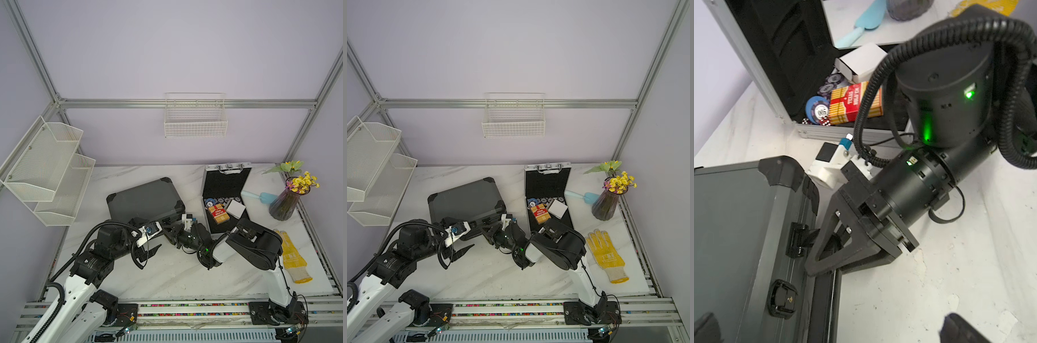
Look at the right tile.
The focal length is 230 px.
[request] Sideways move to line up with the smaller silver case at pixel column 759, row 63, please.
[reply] Left: 0.107 m.
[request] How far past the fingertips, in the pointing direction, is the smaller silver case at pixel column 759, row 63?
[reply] Approximately 0.310 m.
